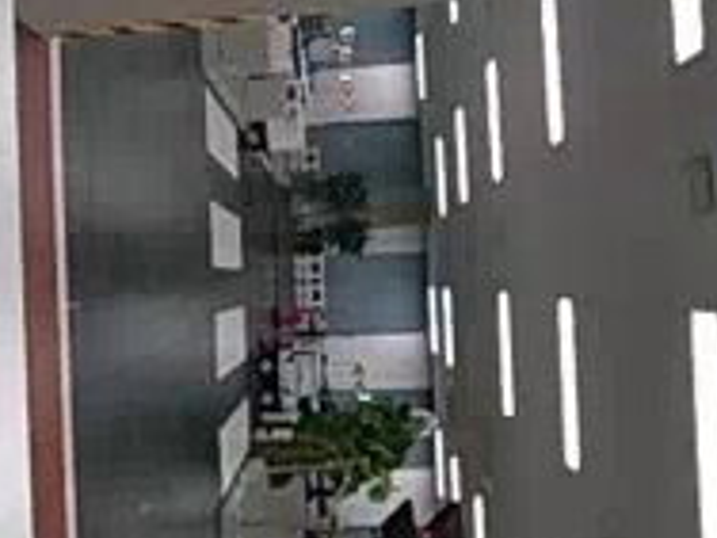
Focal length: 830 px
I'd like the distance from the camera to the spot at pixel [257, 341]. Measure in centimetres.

948 cm

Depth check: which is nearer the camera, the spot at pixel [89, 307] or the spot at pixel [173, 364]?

the spot at pixel [89, 307]

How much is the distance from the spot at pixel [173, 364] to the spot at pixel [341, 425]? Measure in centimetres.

470 cm

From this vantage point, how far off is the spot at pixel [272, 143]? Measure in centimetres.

910 cm

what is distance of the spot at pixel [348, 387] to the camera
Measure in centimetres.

1177 cm

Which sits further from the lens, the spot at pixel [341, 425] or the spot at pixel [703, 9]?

the spot at pixel [341, 425]

